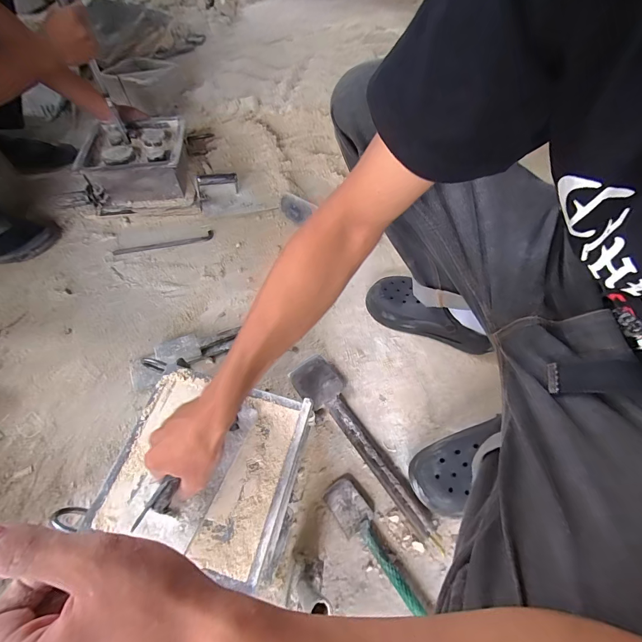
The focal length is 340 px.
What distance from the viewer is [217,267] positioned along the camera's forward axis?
785mm

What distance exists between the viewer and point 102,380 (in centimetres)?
62.7

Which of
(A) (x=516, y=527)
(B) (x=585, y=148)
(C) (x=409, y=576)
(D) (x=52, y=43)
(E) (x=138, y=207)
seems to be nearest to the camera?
(B) (x=585, y=148)

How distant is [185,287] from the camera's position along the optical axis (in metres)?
0.755

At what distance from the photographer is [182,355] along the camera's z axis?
637 millimetres

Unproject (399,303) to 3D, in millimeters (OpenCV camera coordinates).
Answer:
(156, -35, 670)

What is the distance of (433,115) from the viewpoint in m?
0.216

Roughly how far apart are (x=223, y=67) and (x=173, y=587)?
1502 millimetres

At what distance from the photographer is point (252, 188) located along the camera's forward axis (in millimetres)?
920

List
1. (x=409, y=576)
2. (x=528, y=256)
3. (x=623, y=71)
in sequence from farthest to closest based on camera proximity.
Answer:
(x=409, y=576)
(x=528, y=256)
(x=623, y=71)

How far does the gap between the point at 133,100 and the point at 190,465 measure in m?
1.201

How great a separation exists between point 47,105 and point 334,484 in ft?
4.340

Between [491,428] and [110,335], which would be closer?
[491,428]

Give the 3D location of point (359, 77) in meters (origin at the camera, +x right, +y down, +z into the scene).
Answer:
(0.048, -0.303, 0.420)

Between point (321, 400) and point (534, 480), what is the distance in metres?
0.372

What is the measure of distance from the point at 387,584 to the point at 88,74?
44.22 inches

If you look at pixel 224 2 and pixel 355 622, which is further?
pixel 224 2

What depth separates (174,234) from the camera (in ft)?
2.717

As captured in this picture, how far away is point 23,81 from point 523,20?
897 millimetres

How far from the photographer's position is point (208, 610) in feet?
0.506

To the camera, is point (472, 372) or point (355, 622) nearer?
point (355, 622)

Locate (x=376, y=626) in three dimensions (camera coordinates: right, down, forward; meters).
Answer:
(0.029, 0.157, 0.174)

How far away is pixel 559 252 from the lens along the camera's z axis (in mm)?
401
